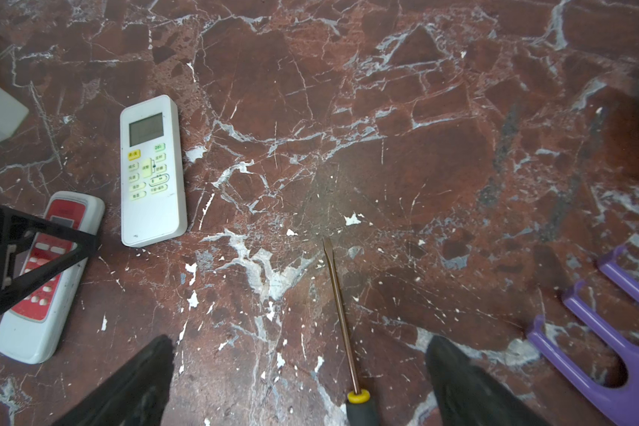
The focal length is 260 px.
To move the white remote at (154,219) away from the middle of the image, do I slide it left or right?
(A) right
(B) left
B
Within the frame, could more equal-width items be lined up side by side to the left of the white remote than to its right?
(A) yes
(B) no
B
